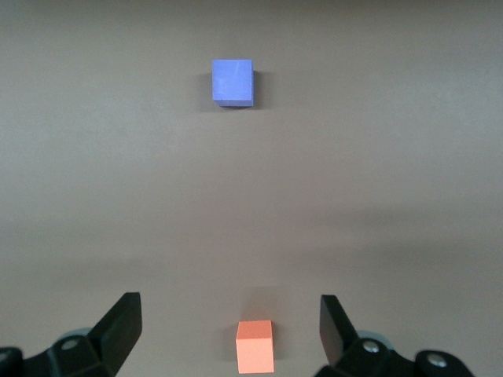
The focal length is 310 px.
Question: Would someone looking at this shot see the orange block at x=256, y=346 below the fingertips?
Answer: yes

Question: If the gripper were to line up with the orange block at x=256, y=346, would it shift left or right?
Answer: right

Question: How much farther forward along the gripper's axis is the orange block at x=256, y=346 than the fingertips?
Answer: 12.6 in

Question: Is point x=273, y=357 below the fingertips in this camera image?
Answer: yes

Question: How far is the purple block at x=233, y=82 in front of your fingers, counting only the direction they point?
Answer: 12.5 in

